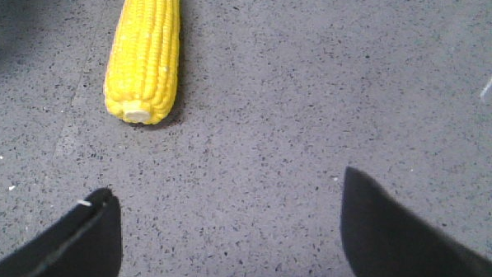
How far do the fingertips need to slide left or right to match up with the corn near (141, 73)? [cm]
left 6.3 cm
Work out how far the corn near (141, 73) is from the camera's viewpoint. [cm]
28.1 cm
